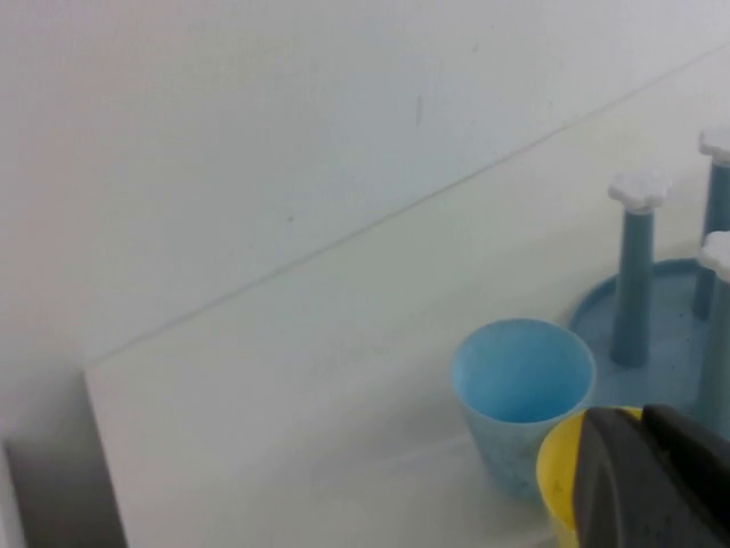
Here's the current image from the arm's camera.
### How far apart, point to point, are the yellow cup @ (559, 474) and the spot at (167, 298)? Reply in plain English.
approx 38.8 centimetres

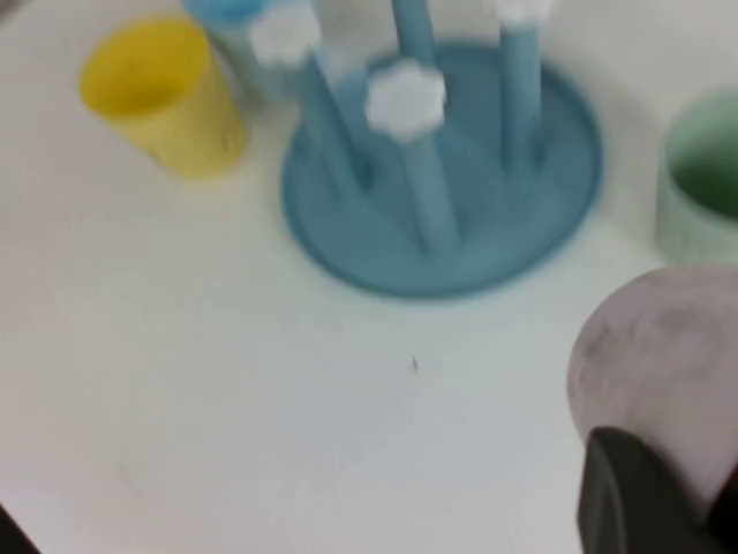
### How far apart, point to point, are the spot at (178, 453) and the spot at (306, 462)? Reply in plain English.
approx 7.3 centimetres

